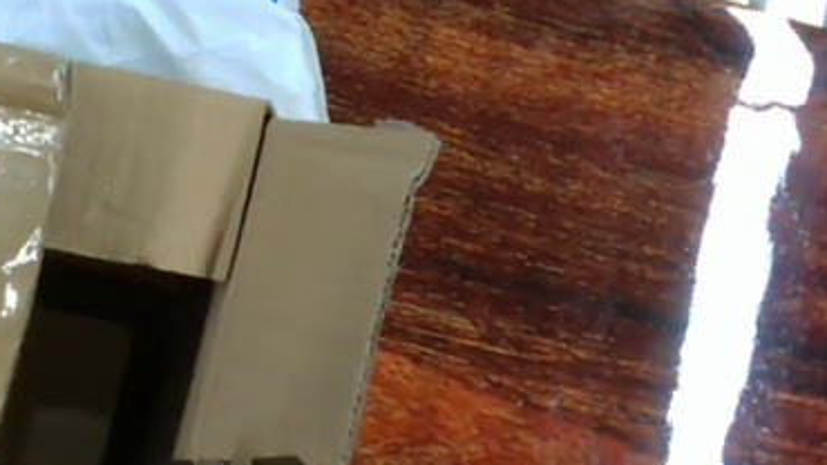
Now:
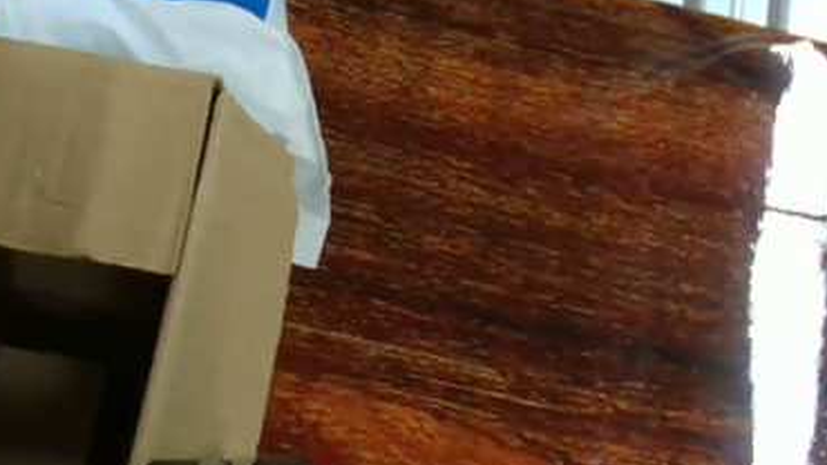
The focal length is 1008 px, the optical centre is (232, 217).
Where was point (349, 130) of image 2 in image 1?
[350, 96]
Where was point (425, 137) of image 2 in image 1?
[420, 104]
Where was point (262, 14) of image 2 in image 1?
out of view
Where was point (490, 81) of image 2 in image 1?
[485, 51]
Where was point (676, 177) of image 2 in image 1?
[648, 148]
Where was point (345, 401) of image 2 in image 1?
hidden
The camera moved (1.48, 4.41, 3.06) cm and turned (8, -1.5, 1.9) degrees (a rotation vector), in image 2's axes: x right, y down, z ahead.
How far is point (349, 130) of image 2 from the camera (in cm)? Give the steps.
In image 1: (350, 96)
Lens distortion: small
Corrected for the turn = (350, 96) rotated by (-8, 1.5, -1.9) degrees = (374, 233)
Shift in y = 233 − 130 = 103 px
Pixels from centre = 233 − 217 = 16 px
Depth = (focal length × move down − pixels from centre × move ahead) / shift = (1008 × 4.41 − 16 × 3.06) / 103 = (4445.28 − 48.96) / 103 = 4396.32 / 103 = 42.7 cm
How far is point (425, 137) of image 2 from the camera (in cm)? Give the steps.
In image 1: (420, 104)
Lens distortion: small
Corrected for the turn = (420, 104) rotated by (-8, 1.5, -1.9) degrees = (445, 238)
Shift in y = 238 − 137 = 101 px
Pixels from centre = 238 − 217 = 21 px
Depth = (focal length × move down − pixels from centre × move ahead) / shift = (1008 × 4.41 − 21 × 3.06) / 101 = (4445.28 − 64.26) / 101 = 4381.02 / 101 = 43.4 cm
